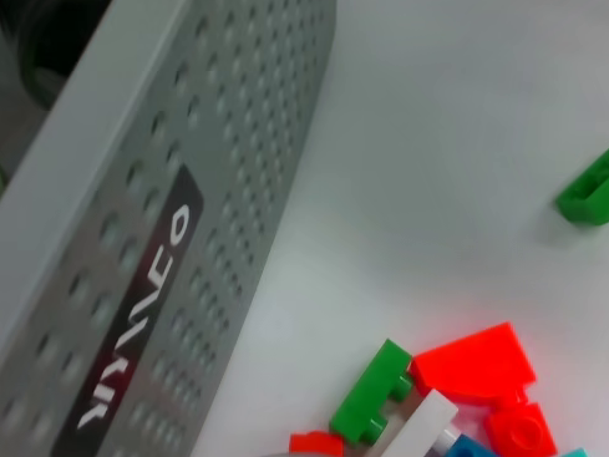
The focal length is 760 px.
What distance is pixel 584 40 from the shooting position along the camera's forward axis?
0.285m

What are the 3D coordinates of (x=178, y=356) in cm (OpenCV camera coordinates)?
(-3.0, 3.0, 18.0)

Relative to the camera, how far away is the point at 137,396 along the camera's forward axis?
0.161 meters

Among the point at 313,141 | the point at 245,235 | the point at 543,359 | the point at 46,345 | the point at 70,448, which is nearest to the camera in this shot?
the point at 46,345

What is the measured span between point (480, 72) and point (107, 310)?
0.192 m

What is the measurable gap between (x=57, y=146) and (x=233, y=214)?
0.097 meters

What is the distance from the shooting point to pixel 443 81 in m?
0.281

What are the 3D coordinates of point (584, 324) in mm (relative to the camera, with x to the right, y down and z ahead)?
(88, 30, 244)

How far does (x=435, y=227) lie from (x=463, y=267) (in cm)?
1.7

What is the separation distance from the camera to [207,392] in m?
0.217

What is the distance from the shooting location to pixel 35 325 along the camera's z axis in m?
0.110

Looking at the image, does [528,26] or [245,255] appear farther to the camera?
[528,26]

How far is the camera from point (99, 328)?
0.434 feet

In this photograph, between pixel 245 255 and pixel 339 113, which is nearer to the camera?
pixel 245 255

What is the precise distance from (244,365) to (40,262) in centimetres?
15.5

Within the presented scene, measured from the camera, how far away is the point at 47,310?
0.369ft

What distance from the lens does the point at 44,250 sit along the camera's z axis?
9.4cm

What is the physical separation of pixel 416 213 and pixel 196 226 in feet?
0.374

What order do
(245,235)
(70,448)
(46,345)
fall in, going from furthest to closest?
(245,235), (70,448), (46,345)

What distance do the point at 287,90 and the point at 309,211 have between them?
0.060 m

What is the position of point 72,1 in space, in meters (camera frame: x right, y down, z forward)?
(-0.070, -0.068, 0.228)

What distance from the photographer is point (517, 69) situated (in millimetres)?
281

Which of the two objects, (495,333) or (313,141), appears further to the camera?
(313,141)
